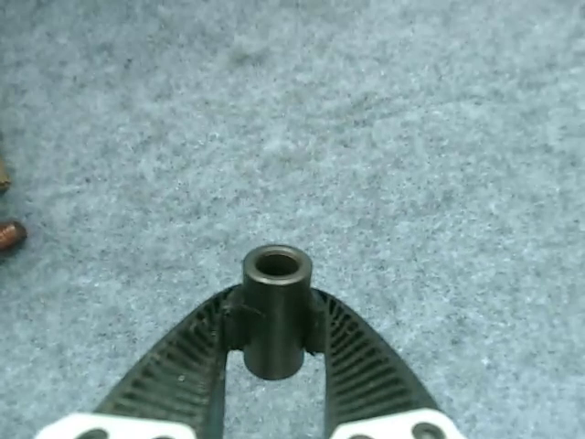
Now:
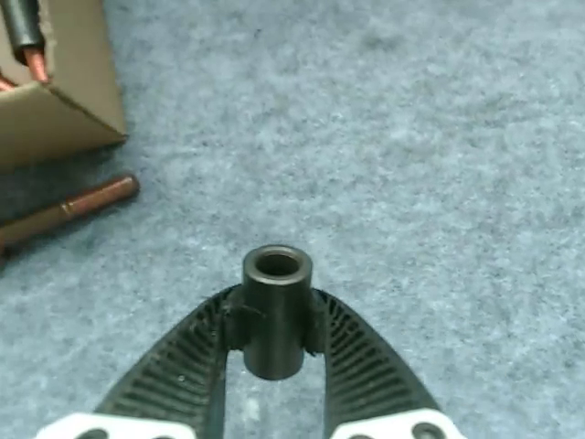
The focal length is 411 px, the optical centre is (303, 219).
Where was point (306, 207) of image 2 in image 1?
[193, 229]
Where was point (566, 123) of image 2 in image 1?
[429, 113]
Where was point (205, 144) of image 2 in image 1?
[88, 180]
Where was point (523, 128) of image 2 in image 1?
[389, 124]
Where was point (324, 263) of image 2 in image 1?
[216, 282]
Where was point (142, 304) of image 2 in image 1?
[40, 351]
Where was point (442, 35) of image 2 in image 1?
[304, 45]
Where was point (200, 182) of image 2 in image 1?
[86, 219]
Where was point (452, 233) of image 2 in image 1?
[336, 233]
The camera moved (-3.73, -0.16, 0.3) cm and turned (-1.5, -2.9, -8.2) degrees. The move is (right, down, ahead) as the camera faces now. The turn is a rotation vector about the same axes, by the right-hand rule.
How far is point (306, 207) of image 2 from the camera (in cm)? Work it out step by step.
Match in image 1: (193, 229)
Lens distortion: small
Without the rotation = (193, 229) rotated by (1.5, 2.9, 8.2) degrees = (215, 204)
Disparity in x = 215 - 306 = -91 px
Pixels from centre = 215 - 303 = -88 px
Depth = (focal length × move right - pixels from centre × move ahead) / disparity = (411 × (-3.73) - (-88) × 0.3) / (-91) = (-1533.03 - (-26.4)) / (-91) = -1506.63 / (-91) = 16.6 cm
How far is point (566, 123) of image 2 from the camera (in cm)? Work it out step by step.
Match in image 1: (429, 113)
Lens distortion: small
Without the rotation = (429, 113) rotated by (1.5, 2.9, 8.2) degrees = (468, 121)
Disparity in x = 468 - 566 = -98 px
Pixels from centre = 468 - 303 = 165 px
Depth = (focal length × move right - pixels from centre × move ahead) / disparity = (411 × (-3.73) - 165 × 0.3) / (-98) = (-1533.03 - 49.5) / (-98) = -1582.53 / (-98) = 16.1 cm
